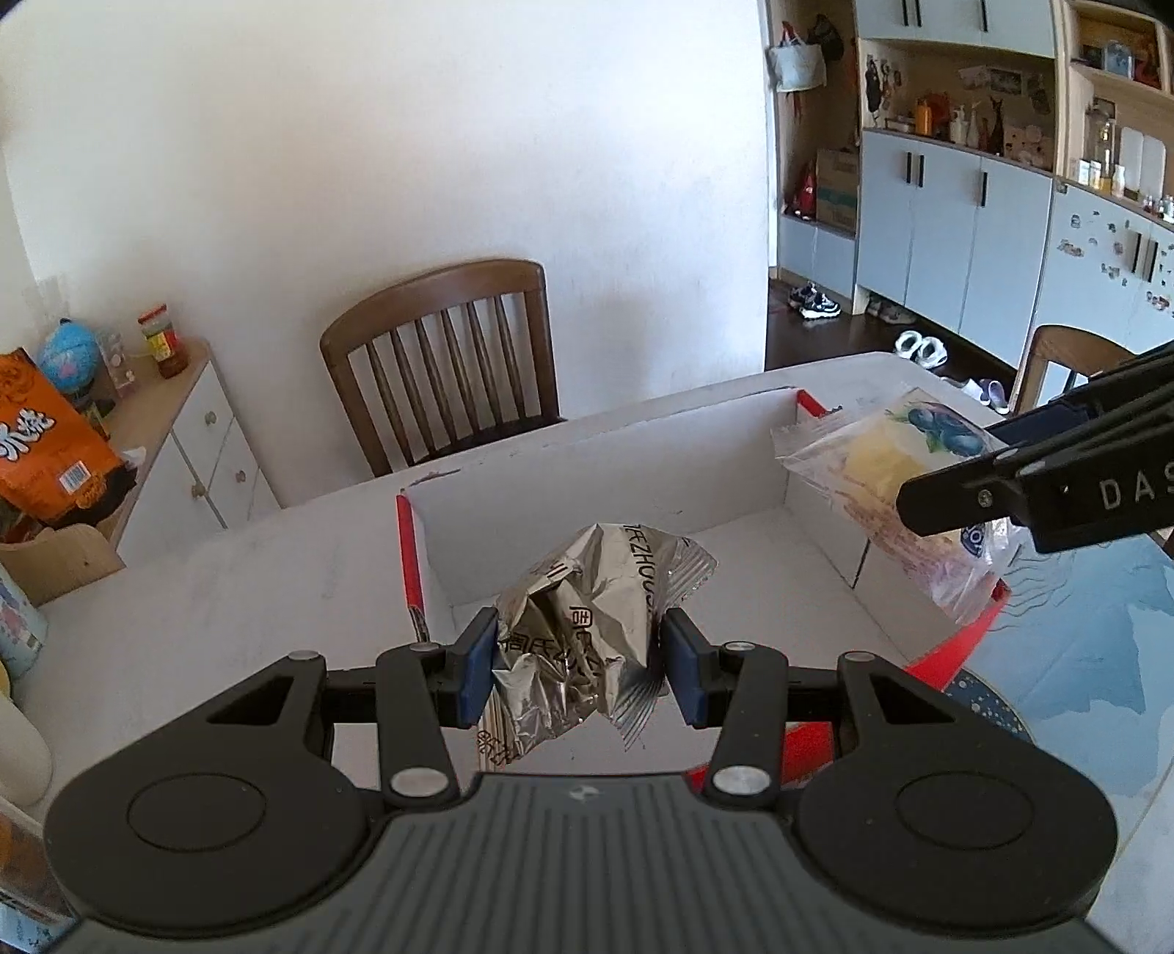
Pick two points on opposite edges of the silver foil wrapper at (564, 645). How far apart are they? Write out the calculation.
Real size ≈ 4.5 cm
Opposite edges: (499, 617), (662, 687)
Size in the image = √((662 − 499)² + (687 − 617)²) = 177 px
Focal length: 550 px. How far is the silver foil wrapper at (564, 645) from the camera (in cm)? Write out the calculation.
Depth = focal length × real size ÷ size in the image = 550 × 4.5 ÷ 177 = 14.0 cm
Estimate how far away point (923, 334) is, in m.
2.150
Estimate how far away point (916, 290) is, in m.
1.997
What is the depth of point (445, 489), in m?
0.324
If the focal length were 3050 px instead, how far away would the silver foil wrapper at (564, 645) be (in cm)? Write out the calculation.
Depth = focal length × real size ÷ size in the image = 3050 × 4.5 ÷ 177 = 77.5 cm
